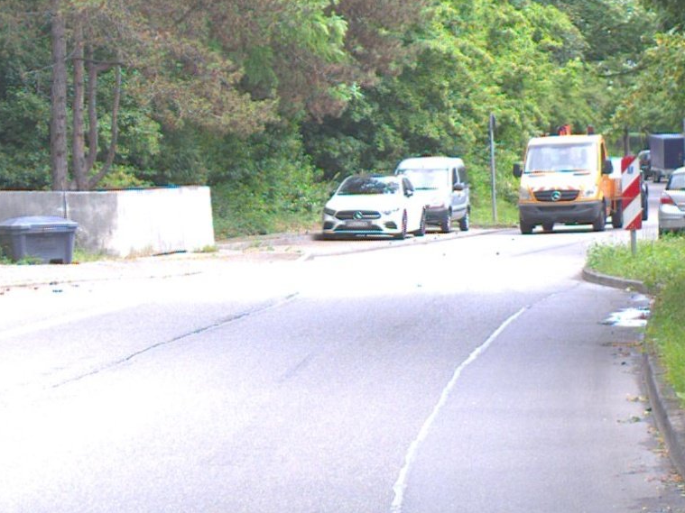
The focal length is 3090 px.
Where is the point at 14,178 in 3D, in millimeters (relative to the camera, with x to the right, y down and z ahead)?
(-6078, -1441, 57163)

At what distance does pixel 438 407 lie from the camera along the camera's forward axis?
62.9 feet

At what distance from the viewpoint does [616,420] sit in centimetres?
1829

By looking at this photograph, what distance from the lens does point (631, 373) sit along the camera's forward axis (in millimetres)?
22576

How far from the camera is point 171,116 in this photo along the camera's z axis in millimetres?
60070

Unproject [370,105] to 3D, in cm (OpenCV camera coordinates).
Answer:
(63, -336, 6950)

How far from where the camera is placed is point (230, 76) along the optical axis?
53.4 metres

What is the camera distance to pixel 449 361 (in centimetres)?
2397

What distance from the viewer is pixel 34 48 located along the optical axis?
58.9m

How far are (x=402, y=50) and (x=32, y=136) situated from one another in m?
12.4

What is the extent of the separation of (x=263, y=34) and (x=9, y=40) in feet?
18.1

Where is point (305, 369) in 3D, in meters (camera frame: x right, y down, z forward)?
(-0.27, 0.83, 22.88)

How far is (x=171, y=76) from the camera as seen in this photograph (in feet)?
173

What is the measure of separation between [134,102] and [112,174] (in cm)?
529

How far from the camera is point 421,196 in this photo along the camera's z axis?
67.5 meters
